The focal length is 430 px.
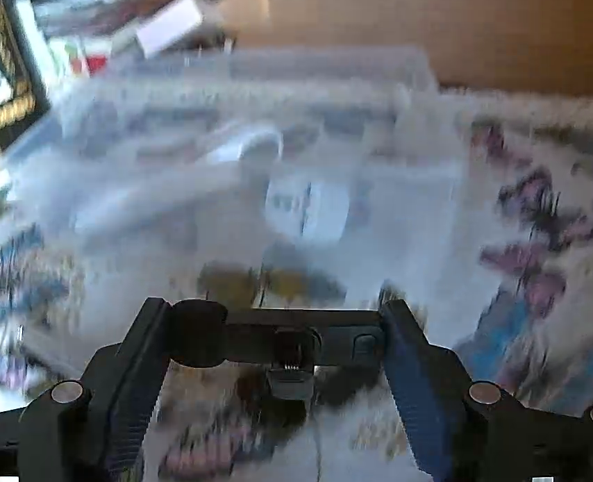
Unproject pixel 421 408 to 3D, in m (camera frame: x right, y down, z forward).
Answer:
(0.026, 0.035, 0.081)

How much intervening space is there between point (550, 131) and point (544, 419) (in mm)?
324

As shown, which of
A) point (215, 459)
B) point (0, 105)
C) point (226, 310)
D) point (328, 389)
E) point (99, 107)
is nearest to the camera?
point (226, 310)

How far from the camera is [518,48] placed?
0.37 meters

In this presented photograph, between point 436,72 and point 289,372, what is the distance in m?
0.39

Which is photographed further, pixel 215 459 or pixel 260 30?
pixel 260 30

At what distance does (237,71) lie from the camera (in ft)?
1.12

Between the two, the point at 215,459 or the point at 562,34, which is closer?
the point at 215,459

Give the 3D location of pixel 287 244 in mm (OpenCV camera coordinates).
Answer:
(-5, 2, 246)

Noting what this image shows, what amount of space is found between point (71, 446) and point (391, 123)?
0.33 m

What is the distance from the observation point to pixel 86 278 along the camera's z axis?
0.24 metres

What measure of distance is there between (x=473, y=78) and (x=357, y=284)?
30.8 centimetres

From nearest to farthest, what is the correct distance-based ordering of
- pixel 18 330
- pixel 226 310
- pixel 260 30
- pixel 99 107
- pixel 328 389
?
pixel 226 310, pixel 328 389, pixel 18 330, pixel 99 107, pixel 260 30

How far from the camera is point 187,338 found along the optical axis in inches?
4.44

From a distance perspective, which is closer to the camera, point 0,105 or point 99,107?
point 0,105

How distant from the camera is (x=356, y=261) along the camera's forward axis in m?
0.23

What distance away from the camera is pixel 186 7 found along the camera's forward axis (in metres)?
0.35

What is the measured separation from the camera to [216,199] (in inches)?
11.12

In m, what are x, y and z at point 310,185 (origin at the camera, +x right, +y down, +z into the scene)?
(0.007, -0.029, 0.221)

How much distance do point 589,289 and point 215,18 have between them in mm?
398

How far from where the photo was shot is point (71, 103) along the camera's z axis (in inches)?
15.07

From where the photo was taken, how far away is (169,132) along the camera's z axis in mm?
361

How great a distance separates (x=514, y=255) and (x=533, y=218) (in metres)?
0.04
